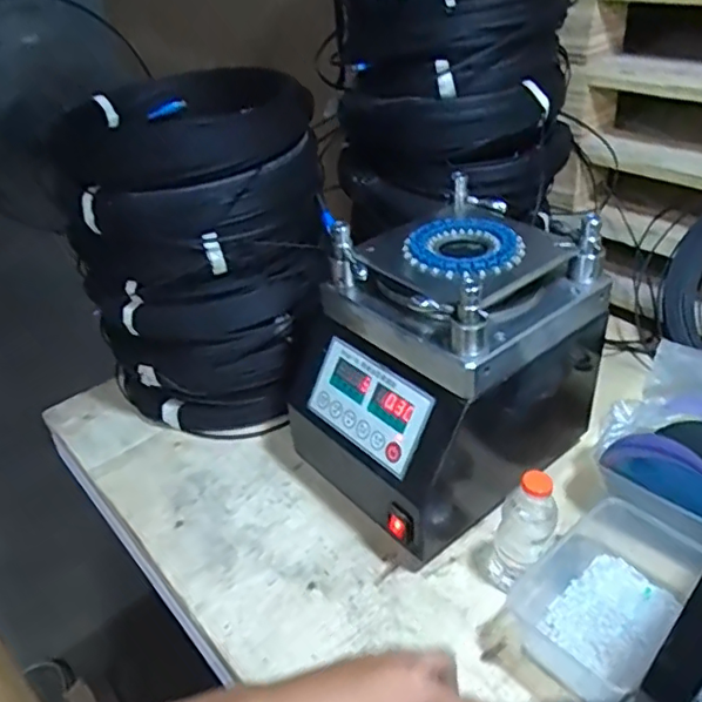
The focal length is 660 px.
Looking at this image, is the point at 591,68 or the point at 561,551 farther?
the point at 591,68

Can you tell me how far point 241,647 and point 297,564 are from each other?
0.100 metres

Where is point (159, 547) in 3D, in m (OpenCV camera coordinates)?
(-0.211, 0.216, 0.727)

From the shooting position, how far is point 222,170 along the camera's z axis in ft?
2.259

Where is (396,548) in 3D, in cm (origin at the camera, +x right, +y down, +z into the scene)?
(4.7, 20.7, 69.1)

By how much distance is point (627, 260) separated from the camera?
3.601 ft

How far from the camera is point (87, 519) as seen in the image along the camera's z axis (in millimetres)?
1520

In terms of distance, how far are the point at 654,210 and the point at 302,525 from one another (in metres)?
0.758

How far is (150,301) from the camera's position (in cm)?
76.3

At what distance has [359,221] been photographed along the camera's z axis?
3.345 feet

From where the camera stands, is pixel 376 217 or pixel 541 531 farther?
pixel 376 217

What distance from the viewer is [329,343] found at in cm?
71.0

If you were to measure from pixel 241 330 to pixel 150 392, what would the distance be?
0.175 m

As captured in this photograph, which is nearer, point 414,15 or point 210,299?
point 210,299

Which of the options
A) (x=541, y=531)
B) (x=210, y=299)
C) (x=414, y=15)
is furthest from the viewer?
(x=414, y=15)

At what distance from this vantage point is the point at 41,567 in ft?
4.855

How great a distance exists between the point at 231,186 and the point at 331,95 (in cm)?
42.0

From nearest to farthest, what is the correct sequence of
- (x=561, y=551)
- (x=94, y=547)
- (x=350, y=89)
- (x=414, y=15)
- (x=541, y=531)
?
(x=541, y=531)
(x=561, y=551)
(x=414, y=15)
(x=350, y=89)
(x=94, y=547)

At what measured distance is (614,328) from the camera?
0.991m

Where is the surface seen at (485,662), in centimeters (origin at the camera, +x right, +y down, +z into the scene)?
(12.0, 27.9, 59.2)

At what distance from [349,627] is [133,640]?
1062 mm

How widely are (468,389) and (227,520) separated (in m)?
0.334

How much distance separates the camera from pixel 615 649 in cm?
58.8
